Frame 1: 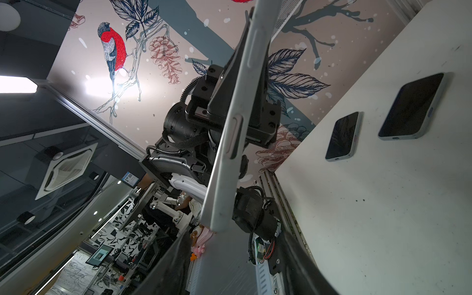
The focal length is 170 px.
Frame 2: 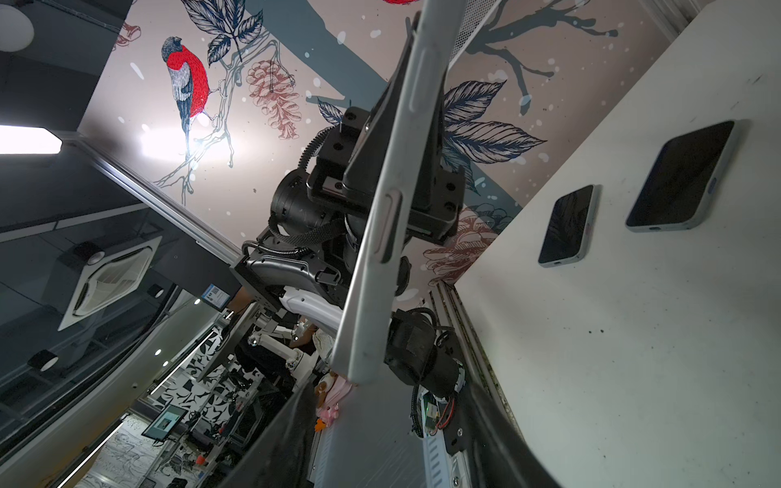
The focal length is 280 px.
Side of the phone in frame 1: right.
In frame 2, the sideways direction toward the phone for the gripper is right.
